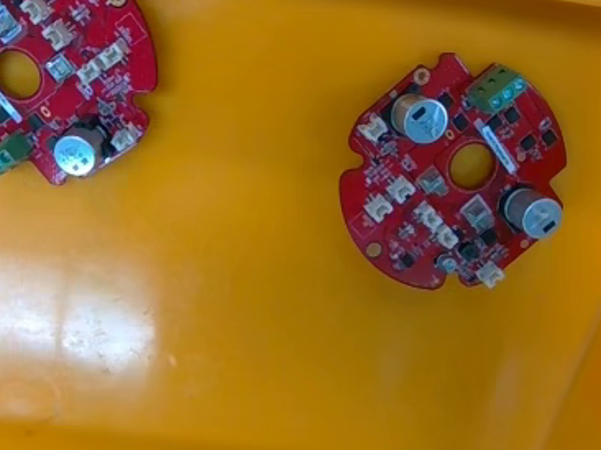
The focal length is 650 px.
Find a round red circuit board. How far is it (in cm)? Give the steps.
Pixel: (408, 212)
Opposite edges: (367, 255), (541, 97)
Size in the image = √((541 - 367)² + (255 - 97)²) = 235 px
Physical size ≈ 9.0 cm
Distance = focal length × physical size / size in the image = 650 × 9.0 / 235 = 24.9 cm
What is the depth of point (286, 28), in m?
0.24
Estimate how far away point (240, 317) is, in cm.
28.4
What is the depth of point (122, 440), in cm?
31.2
